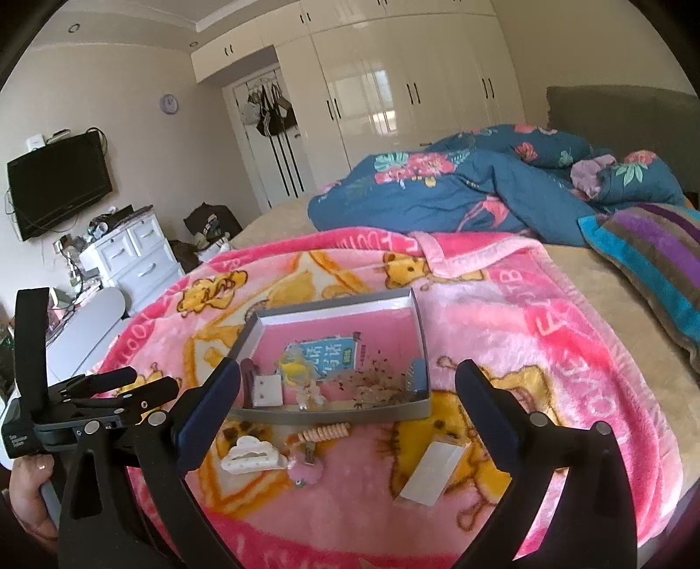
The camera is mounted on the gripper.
Give me the range from the camera to the point at 197,196. Give it in cm.

225.6

Based on this photo, what's the distance between the point at 430,265 and the point at 197,196, in cm?

254.7

Tell me the distance from the camera to the point at 460,404. Give it in cm.

27.4

